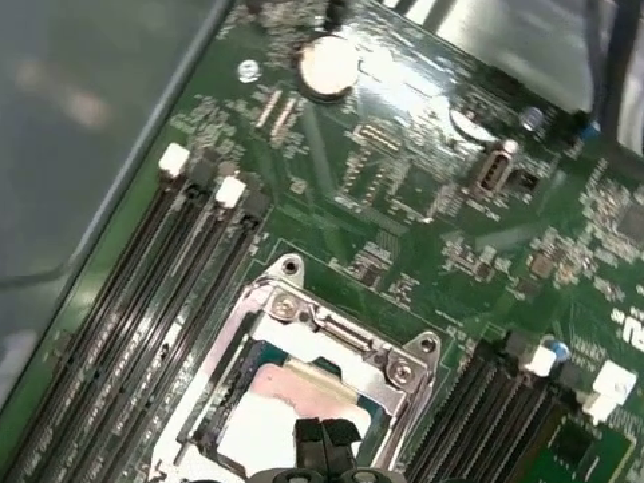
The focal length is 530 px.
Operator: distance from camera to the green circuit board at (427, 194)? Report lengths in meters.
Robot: 0.189
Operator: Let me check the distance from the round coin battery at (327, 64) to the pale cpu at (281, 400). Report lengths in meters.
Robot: 0.114
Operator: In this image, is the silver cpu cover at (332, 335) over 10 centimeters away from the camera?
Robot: yes
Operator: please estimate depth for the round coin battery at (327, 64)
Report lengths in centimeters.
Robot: 18.0
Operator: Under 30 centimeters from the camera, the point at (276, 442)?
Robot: yes
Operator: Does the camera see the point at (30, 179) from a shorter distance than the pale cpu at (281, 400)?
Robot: yes
